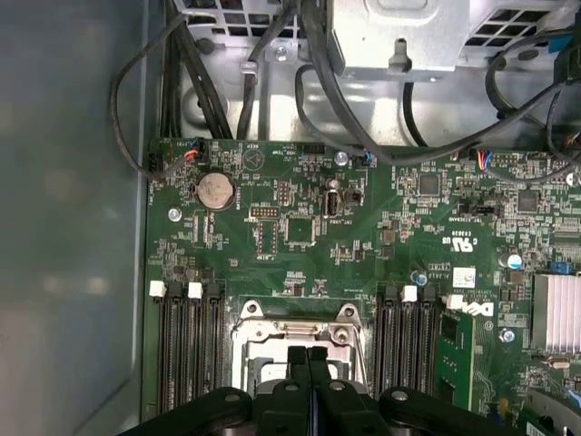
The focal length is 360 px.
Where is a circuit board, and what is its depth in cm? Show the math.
Location: (434, 247)
Endpoints: (146, 278), (533, 282)
Span in pixels = √((533 − 146)² + (282 − 278)²) = 387 px
True span ≈ 22.5 cm
Depth = focal length × true span / span in pixels = 360 × 22.5 / 387 = 20.9 cm
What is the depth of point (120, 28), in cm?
17.2
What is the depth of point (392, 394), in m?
0.108
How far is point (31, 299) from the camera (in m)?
0.118
